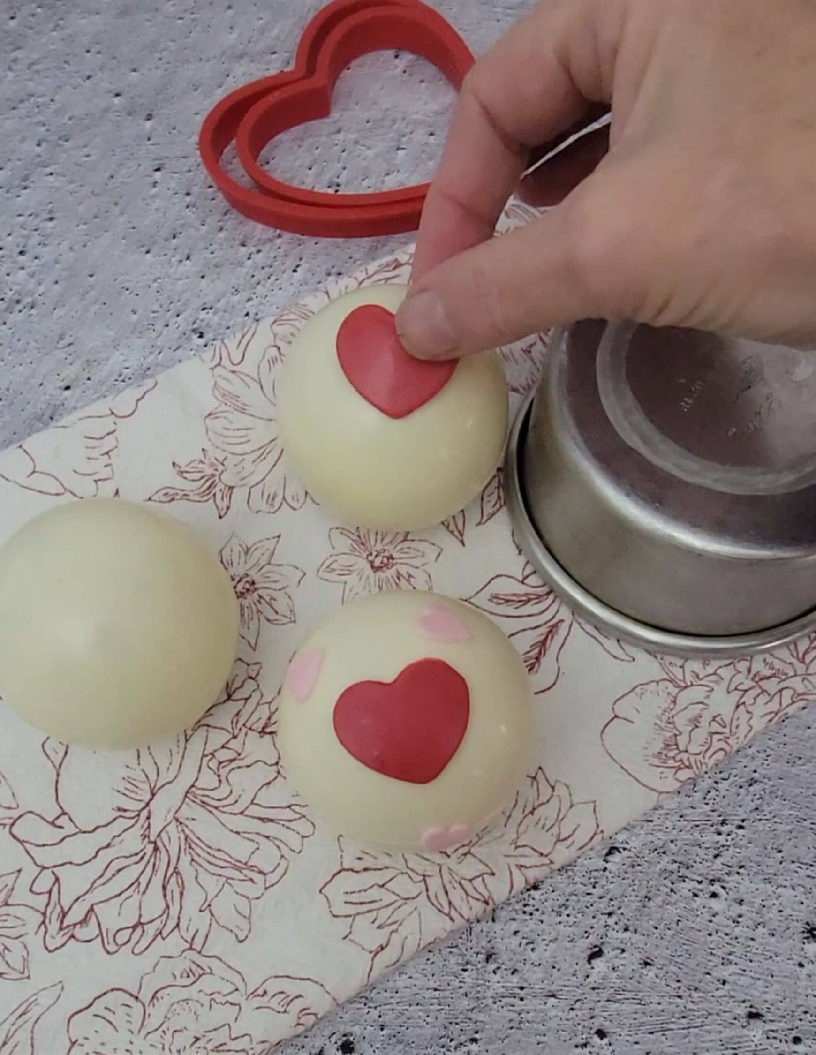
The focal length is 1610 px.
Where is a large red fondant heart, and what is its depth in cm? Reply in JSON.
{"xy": [405, 720], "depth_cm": 37.7}
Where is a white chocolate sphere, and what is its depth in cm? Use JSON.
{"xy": [406, 722], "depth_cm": 37.7}
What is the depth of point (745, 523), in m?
0.404
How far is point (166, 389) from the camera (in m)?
0.469
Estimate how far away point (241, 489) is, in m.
0.456
